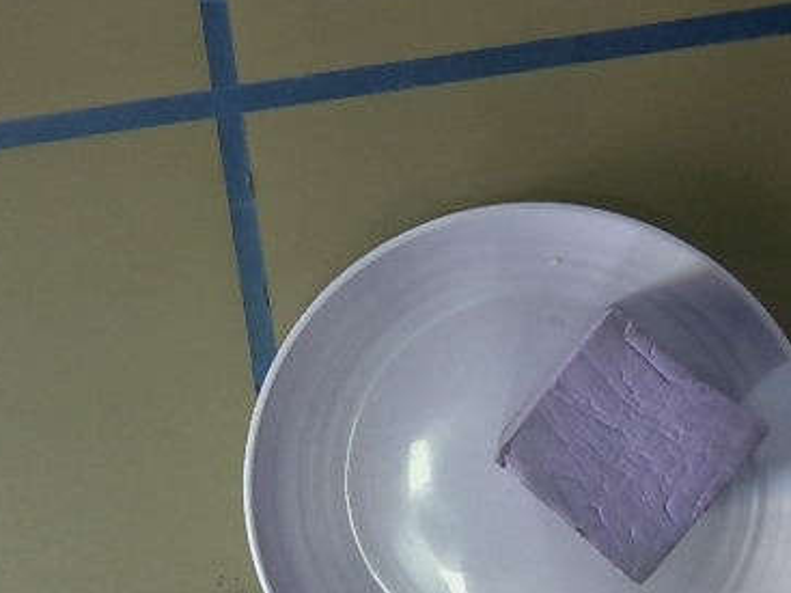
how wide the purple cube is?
5.8 cm
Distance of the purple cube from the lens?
29.3 cm
